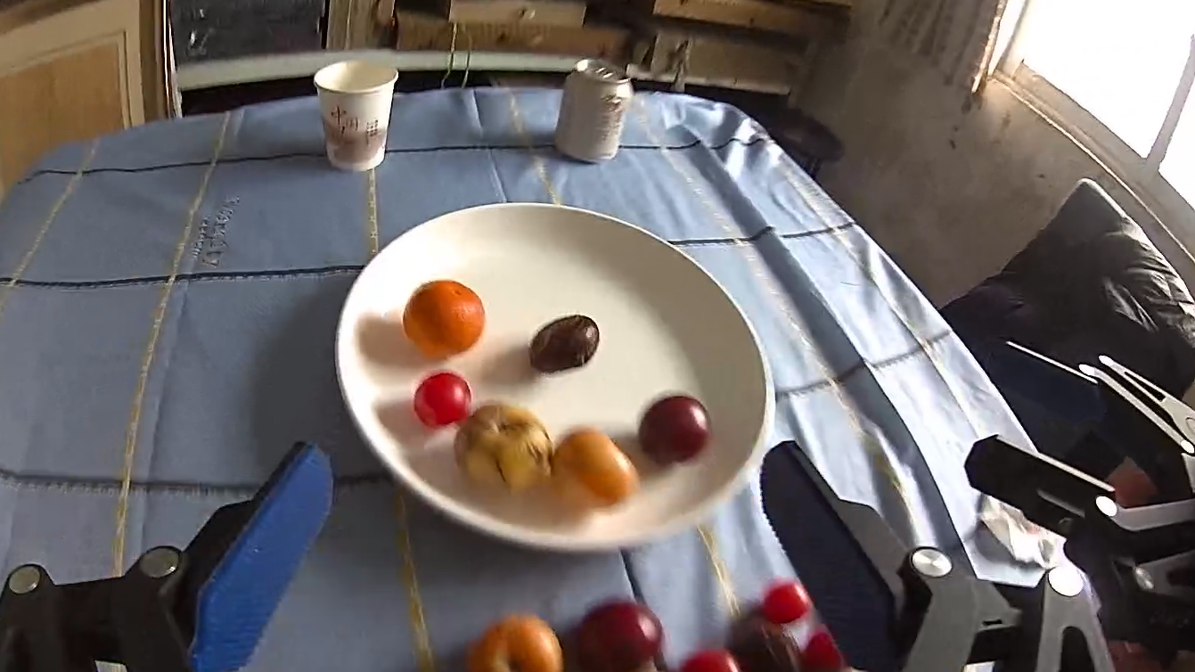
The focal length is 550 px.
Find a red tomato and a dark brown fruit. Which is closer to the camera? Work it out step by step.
Red tomato: at (442, 398), depth ~ 26.9 cm
Dark brown fruit: at (564, 342), depth ~ 31.2 cm
Comparison: 26.9 < 31.2
Closer to the camera: red tomato
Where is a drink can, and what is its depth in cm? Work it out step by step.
Position in the image: (593, 109)
Edges: (560, 102), (624, 120)
Size in pixels = sqrt((624 - 560)**2 + (120 - 102)**2) = 66 px
Real size ~ 6.3 cm
Depth = focal length * real size / size in pixels = 550 * 6.3 / 66 = 52.5 cm
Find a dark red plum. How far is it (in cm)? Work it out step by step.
Position in the image: (674, 430)
Edges: (638, 435), (709, 423)
Size in pixels = sqrt((709 - 638)**2 + (435 - 423)**2) = 72 px
Real size ~ 3.8 cm
Depth = focal length * real size / size in pixels = 550 * 3.8 / 72 = 29.0 cm
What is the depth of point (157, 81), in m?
0.904
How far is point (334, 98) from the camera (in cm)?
40.0
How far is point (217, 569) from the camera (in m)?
0.064
